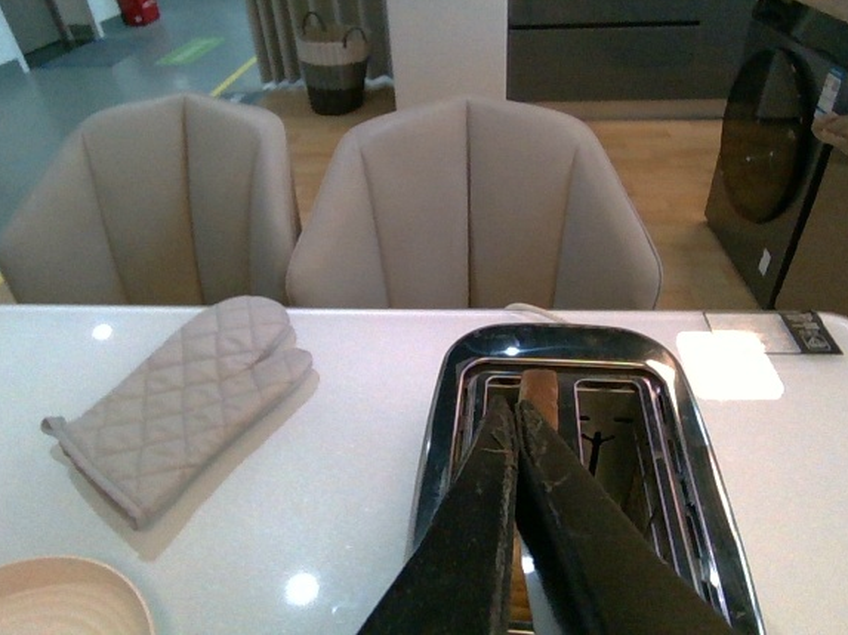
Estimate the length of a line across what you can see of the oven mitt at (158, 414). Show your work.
True size ≈ 25.9 cm
Edges: (89, 478), (279, 304)
Apparent size = √((279 - 89)² + (478 - 304)²) = 258 px
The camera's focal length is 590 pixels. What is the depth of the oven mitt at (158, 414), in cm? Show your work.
Depth = focal length · true size / apparent size = 590 · 25.9 / 258 = 59.2 cm
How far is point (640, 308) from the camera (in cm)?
78.1
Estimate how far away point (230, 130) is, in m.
0.862
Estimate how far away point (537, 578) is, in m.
0.083
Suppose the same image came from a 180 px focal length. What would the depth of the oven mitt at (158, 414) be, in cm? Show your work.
Depth = focal length · true size / apparent size = 180 · 25.9 / 258 = 18.1 cm
